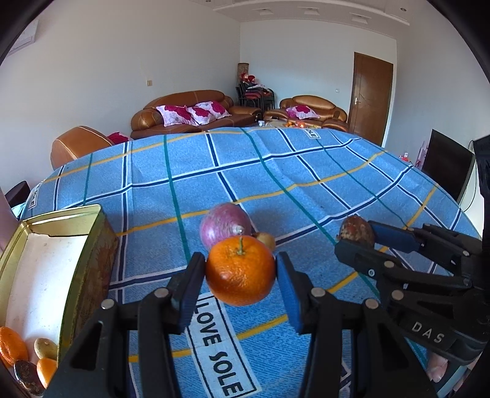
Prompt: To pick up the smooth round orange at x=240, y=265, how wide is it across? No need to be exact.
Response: 42 mm.

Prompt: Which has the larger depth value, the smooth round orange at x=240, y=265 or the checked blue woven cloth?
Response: The checked blue woven cloth.

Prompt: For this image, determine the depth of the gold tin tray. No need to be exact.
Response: 109 mm.

